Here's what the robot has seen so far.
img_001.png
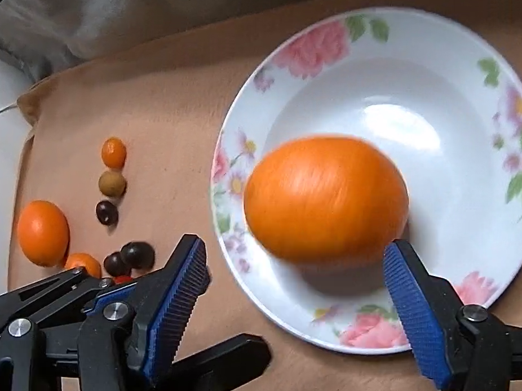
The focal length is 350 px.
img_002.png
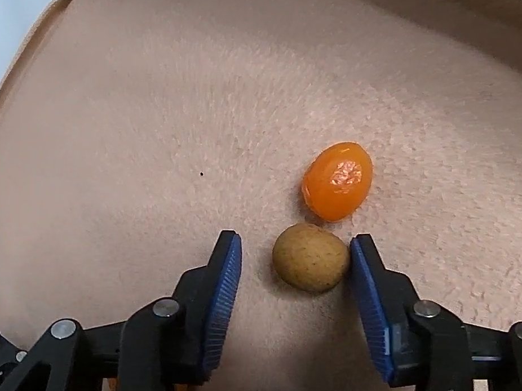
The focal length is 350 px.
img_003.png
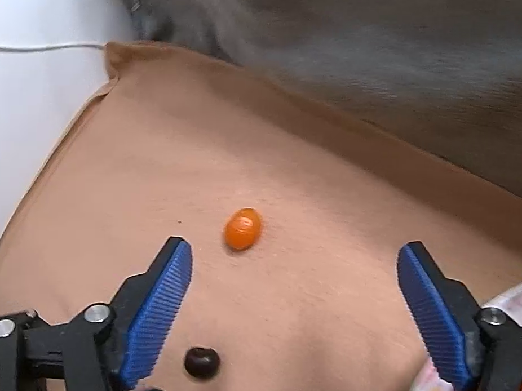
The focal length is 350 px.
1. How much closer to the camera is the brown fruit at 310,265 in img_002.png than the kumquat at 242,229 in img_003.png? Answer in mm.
113 mm
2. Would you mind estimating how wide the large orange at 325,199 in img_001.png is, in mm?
approximately 69 mm
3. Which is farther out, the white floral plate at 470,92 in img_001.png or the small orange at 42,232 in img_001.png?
the small orange
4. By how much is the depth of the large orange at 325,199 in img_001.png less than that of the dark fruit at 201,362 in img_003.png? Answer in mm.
68 mm
